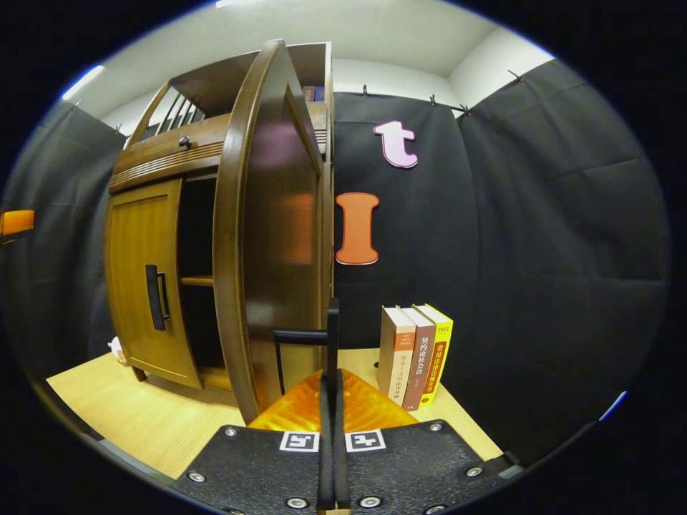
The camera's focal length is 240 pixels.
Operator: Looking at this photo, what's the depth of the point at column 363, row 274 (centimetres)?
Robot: 83.6 centimetres.
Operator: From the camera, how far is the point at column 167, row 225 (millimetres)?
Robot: 339 millimetres.
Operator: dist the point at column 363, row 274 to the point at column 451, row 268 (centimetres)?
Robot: 37.2 centimetres.
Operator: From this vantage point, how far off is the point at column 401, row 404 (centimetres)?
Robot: 42.3 centimetres.
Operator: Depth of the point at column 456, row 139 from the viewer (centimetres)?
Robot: 89.7 centimetres.
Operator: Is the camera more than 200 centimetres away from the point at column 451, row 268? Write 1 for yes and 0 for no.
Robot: 0
